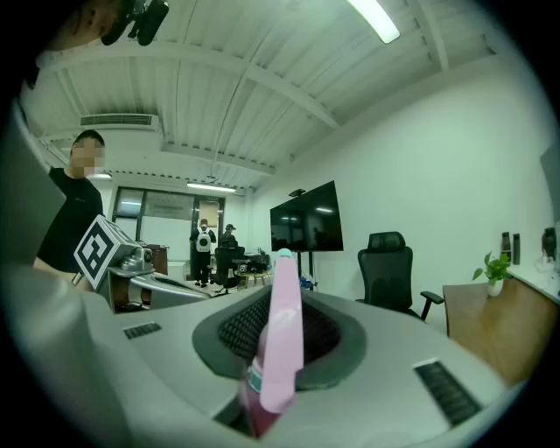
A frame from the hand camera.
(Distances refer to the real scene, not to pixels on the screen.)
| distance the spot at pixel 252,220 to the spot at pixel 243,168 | 174 cm |
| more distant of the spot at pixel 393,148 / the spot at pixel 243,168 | The spot at pixel 243,168 |
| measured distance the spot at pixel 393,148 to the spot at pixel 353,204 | 75 cm |
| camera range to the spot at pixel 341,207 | 156 cm |
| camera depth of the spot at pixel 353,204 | 142 cm |
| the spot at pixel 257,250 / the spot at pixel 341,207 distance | 261 cm |
